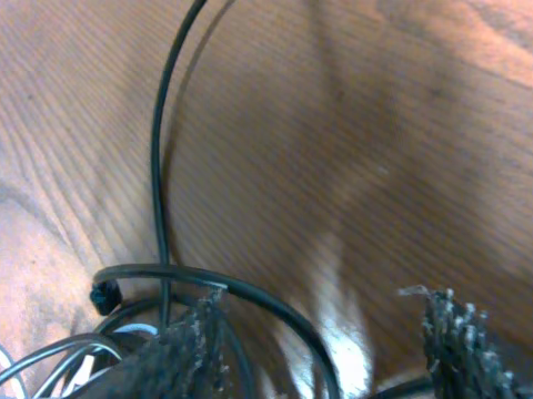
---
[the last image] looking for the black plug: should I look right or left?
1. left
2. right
1

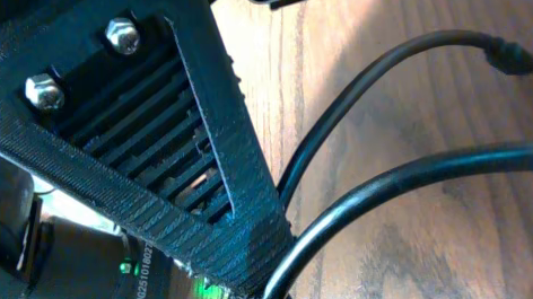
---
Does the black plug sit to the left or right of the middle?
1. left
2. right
2

